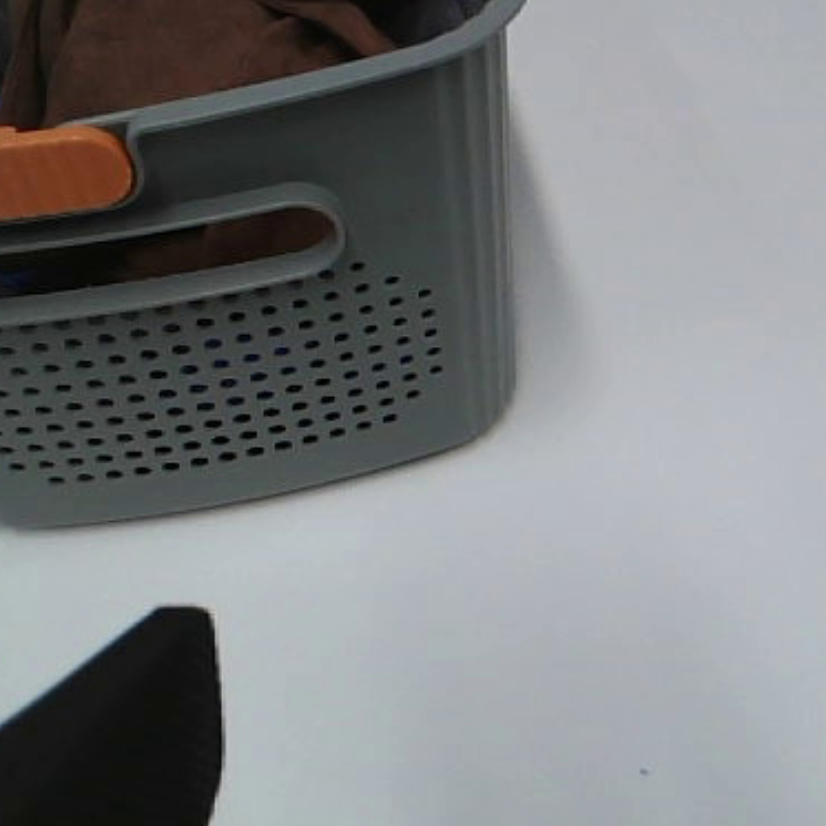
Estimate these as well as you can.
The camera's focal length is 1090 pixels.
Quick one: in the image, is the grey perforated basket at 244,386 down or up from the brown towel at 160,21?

down

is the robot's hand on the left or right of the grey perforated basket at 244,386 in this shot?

right

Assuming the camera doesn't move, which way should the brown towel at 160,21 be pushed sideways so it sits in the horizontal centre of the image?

right

